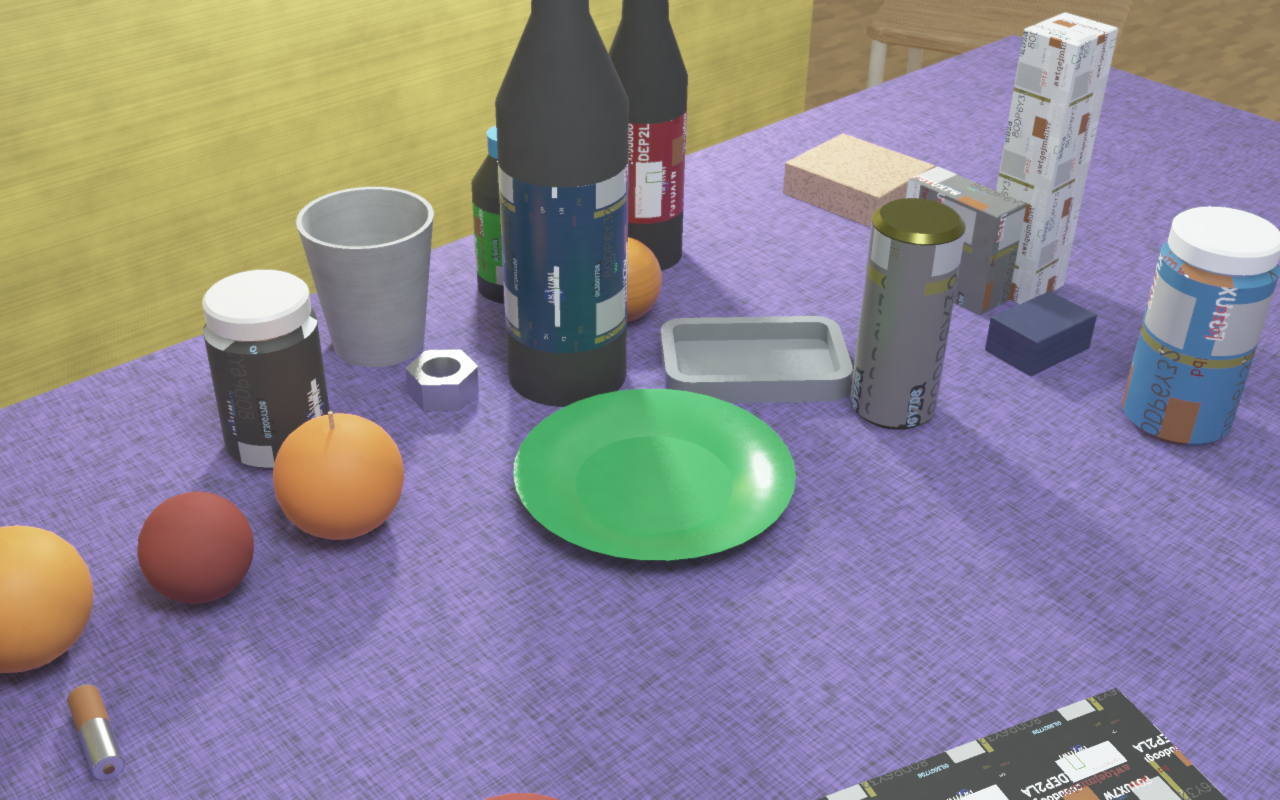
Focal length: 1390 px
[request] Depth estimate for the block located at x=1040, y=333, please. In meters, please. Round it.
[reply] 0.90 m
[request] Estimate the distance between the camera and the ball located at x=195, y=547. In meters, please. Round it.
[reply] 0.68 m
[request] Give the depth of the jar located at x=263, y=361 relative to the camera. In meters, please. Round it.
[reply] 0.76 m
[request] Which of the box located at x=1053, y=142 and the surface at x=379, y=513 is at the greater distance from the camera?
[reply] The box located at x=1053, y=142
